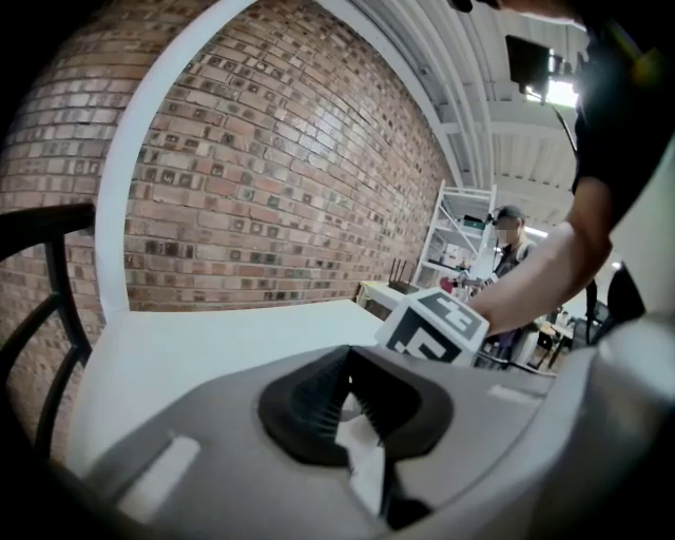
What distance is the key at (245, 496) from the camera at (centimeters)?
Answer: No key in this image
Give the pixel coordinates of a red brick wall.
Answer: (286, 180)
